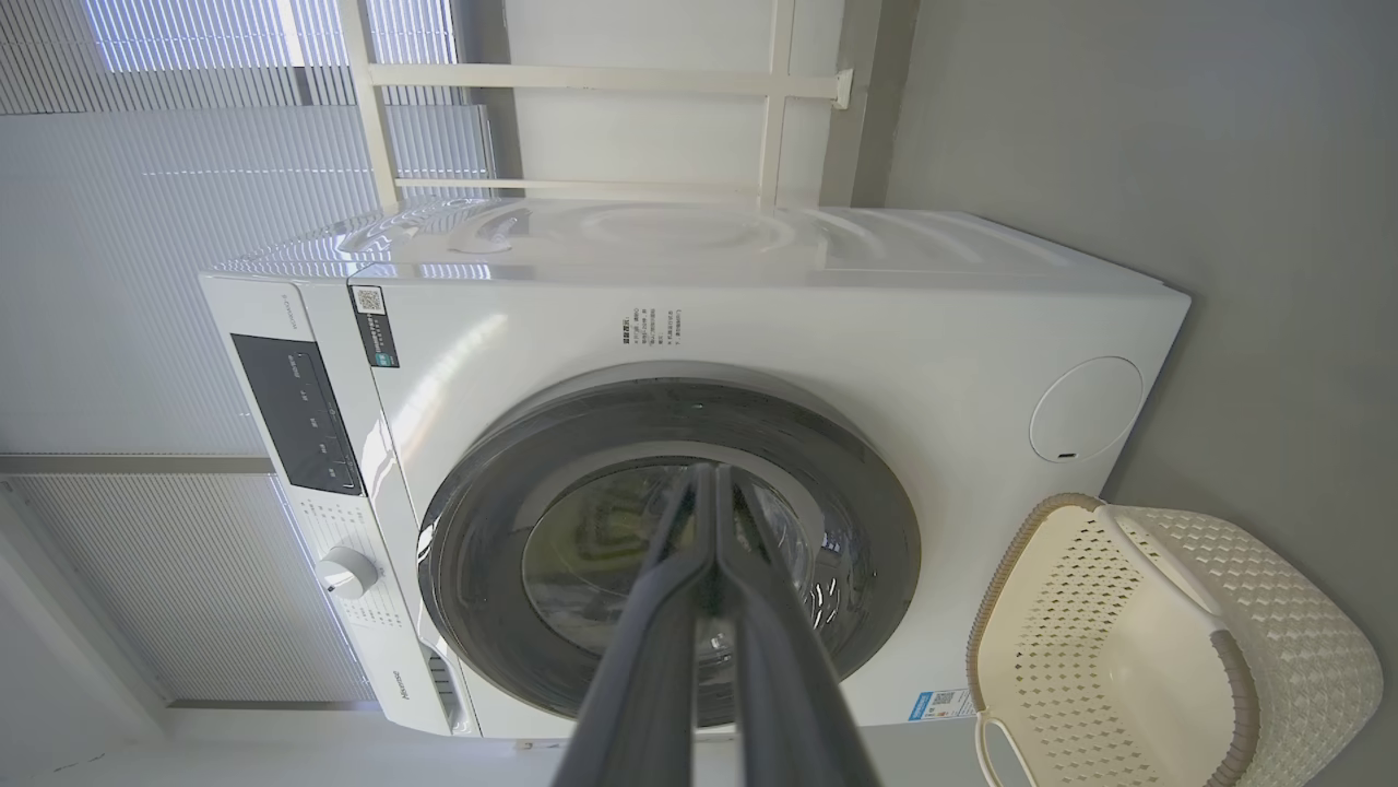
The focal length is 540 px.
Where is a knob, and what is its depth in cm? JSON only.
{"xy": [346, 572], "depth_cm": 50.3}
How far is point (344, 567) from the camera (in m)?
0.502
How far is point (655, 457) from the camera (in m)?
0.432
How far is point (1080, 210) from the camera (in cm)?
58.7
